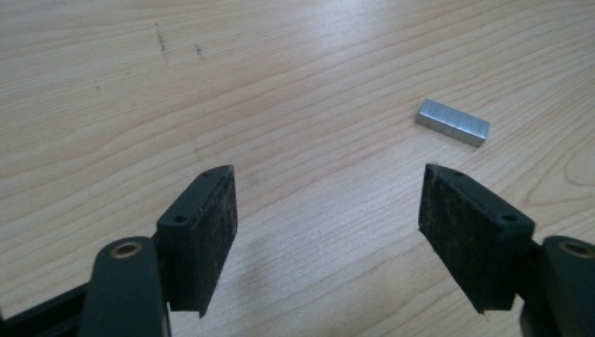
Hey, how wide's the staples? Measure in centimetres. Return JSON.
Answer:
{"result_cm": 1.4}
